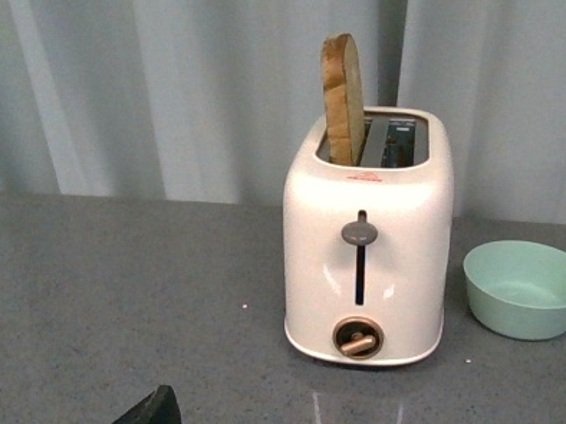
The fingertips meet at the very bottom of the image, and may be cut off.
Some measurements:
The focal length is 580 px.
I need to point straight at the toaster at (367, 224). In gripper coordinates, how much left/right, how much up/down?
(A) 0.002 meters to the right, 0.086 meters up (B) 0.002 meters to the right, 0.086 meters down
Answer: B
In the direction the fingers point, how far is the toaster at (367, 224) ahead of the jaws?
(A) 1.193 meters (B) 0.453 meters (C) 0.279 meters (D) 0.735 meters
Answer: C
